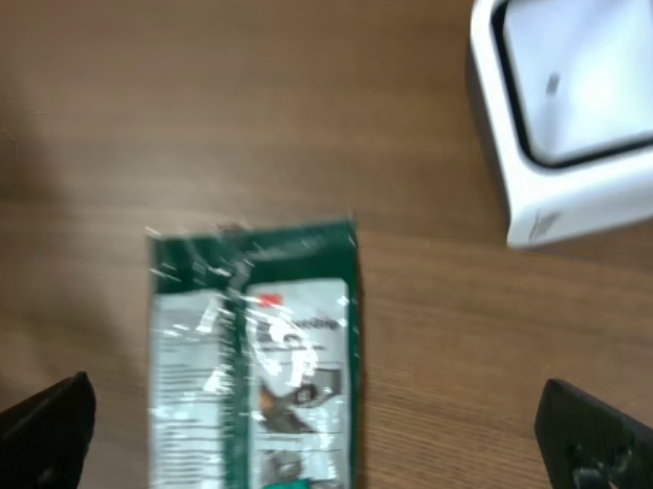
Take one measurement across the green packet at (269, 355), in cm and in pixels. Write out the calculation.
Real size ~ 13.7 cm
Edge pixels: (150, 355), (359, 355)
Size in pixels = 359 - 150 = 209 px
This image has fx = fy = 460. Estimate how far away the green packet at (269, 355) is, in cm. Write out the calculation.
Distance = focal length * real size / size in pixels = 460 * 13.7 / 209 = 30.2 cm
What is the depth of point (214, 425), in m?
0.276
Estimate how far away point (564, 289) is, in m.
0.257
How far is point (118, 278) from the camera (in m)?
0.328
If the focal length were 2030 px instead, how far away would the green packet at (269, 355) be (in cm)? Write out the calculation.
Distance = focal length * real size / size in pixels = 2030 * 13.7 / 209 = 133.1 cm
